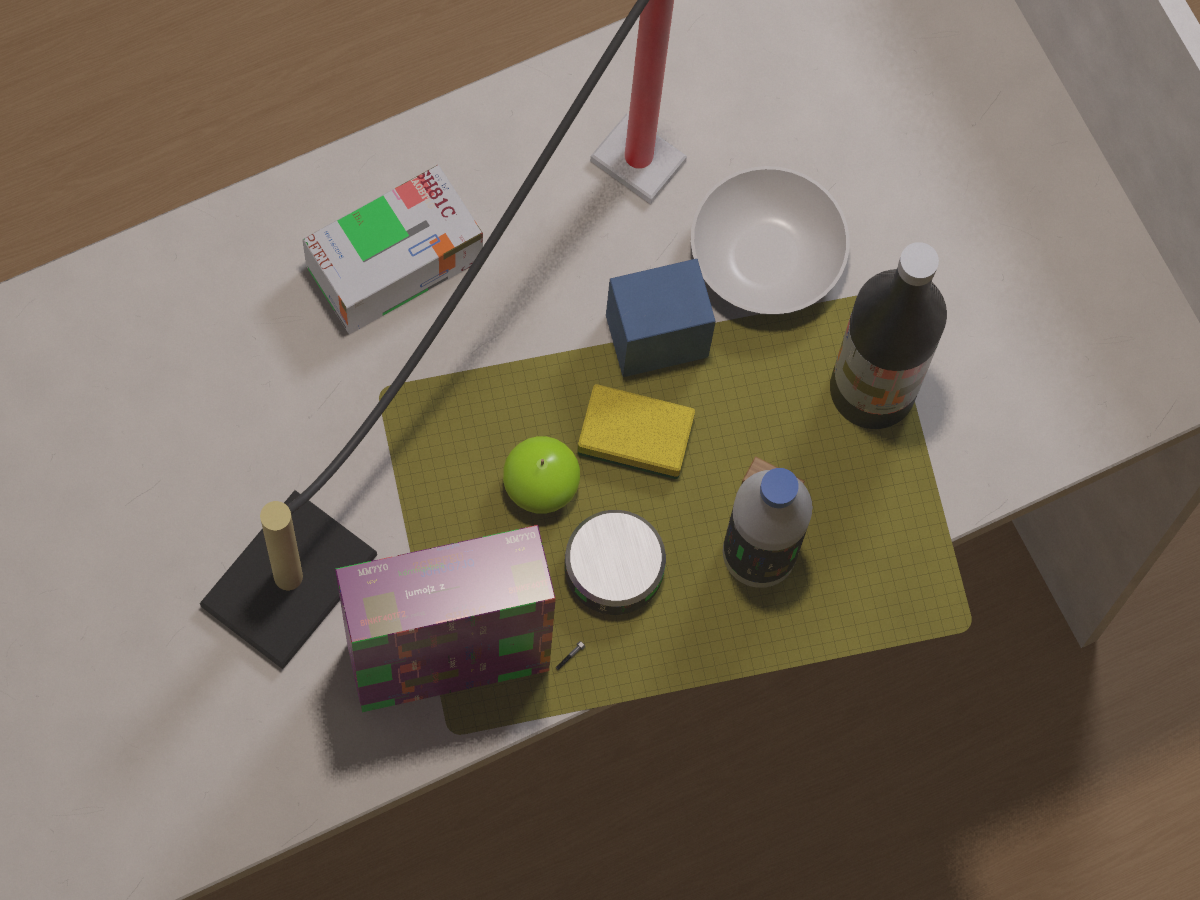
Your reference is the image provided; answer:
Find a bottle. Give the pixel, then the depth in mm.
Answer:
[890,341], 2517 mm

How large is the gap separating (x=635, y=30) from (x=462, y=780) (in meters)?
0.974

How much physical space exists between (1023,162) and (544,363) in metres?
0.471

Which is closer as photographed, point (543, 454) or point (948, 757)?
point (543, 454)

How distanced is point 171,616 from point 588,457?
0.380 metres

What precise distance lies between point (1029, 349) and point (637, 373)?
0.346 metres

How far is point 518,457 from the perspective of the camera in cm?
262.7

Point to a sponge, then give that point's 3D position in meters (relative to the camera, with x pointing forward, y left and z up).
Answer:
(636, 431), at (2.668, -0.031, 0.016)

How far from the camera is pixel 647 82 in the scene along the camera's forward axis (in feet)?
8.486

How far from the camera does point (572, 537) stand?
262.9cm

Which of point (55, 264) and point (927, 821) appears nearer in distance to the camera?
point (55, 264)

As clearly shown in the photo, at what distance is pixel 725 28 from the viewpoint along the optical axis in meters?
2.819

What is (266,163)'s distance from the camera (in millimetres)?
3640

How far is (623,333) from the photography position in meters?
2.637

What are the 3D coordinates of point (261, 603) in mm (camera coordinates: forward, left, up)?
(2620, 285, -129)

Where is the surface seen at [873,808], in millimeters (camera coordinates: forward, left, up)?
(3427, -301, -394)

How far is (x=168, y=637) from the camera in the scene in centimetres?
262.3

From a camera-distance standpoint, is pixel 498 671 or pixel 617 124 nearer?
pixel 498 671

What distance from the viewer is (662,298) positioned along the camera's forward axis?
8.654 ft
